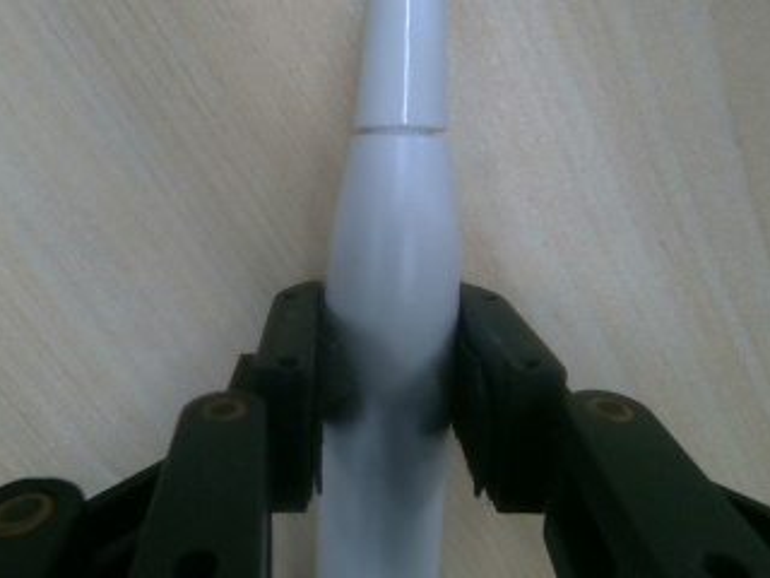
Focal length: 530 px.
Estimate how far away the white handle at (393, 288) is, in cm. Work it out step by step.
Real size ~ 2.1 cm
Endpoints: (325, 286), (458, 291)
Apparent size = sqrt((458 - 325)**2 + (291 - 286)**2) = 133 px
Distance from the camera = focal length * real size / apparent size = 530 * 2.1 / 133 = 8.4 cm
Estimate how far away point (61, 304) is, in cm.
11.5
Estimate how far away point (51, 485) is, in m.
0.061
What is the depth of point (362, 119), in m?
0.079
